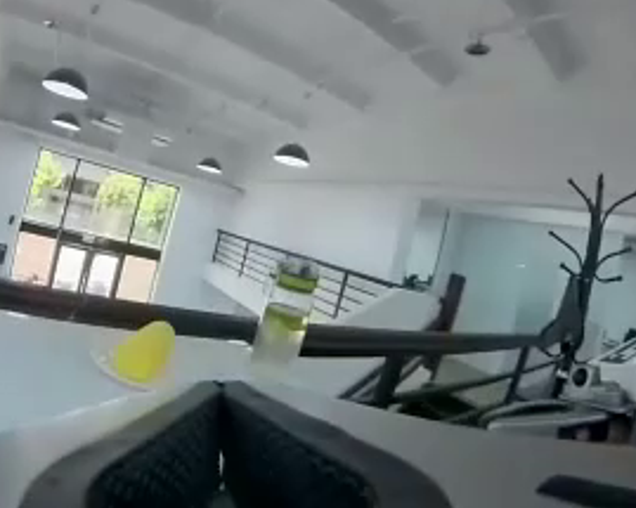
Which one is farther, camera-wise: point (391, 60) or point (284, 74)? Point (284, 74)
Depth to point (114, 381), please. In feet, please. 1.1 ft
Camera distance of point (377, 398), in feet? 3.8 ft
